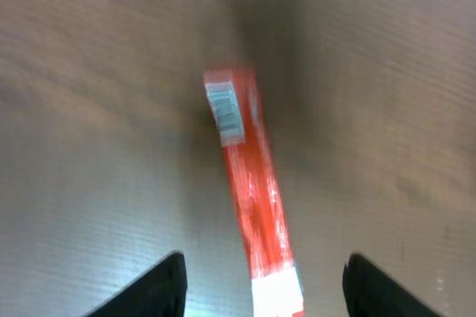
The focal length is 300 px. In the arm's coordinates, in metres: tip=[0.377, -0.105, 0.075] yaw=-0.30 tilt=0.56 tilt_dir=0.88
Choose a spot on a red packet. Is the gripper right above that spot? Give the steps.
Red packet: at (229, 83)
Going straight down, the gripper lands at: (227, 228)
Gap right in the image ≈ -0.001 m
Gap up in the image ≈ 0.088 m
Image right, in the arm's axes = (cos(yaw), sin(yaw)) = (cos(-0.30), sin(-0.30)) = (0.955, -0.296)
Image up, in the arm's axes = (-sin(yaw), cos(yaw)) = (0.296, 0.955)
Move = gap right × image right + gap up × image up = -0.001 × (0.955, -0.296) + 0.088 × (0.296, 0.955) = (0.025, 0.084) m
New position = tip + move = (0.377, -0.105) + (0.025, 0.084) = (0.402, -0.021) m
Distance to move = √(0.025² + 0.084²) = 0.088 m
Lined up (within 0.02 m)? 0.088 ≥ 0.02, so no
